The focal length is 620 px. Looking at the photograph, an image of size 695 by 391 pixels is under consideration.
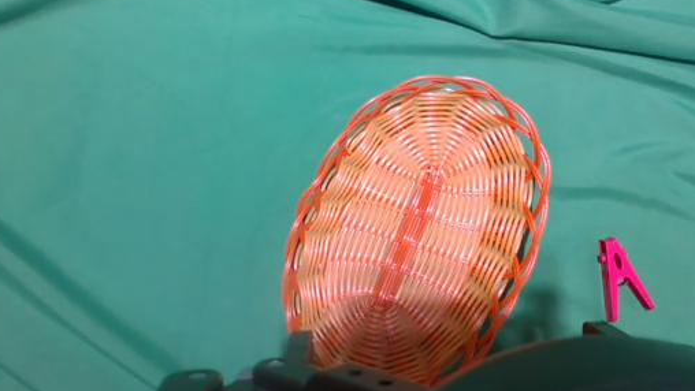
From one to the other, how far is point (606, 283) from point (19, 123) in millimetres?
417

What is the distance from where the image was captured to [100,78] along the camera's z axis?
42.8 cm

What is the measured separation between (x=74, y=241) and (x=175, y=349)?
0.102 meters

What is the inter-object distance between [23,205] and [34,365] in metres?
0.111

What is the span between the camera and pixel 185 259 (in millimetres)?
427

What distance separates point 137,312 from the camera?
42.7 cm

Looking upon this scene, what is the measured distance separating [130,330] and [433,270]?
21.2cm

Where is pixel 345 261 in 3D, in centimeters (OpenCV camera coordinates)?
(-0.1, 4.4, 41.3)

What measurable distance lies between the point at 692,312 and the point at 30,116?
47.2cm

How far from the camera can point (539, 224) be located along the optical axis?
388mm

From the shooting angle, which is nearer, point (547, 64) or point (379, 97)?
point (379, 97)

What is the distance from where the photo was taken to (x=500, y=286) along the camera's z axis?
402 millimetres

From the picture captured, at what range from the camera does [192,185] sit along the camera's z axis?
42.8cm

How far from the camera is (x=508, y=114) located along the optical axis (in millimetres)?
392

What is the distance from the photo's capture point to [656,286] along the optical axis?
16.69 inches

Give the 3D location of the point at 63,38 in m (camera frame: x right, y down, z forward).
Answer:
(-0.197, -0.108, 0.428)

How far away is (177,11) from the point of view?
16.88 inches

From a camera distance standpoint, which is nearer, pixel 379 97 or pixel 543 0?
pixel 379 97

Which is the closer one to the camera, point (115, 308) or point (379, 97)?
point (379, 97)

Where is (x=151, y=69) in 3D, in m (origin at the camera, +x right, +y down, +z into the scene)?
(-0.136, -0.088, 0.428)

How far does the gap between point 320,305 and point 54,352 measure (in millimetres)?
189
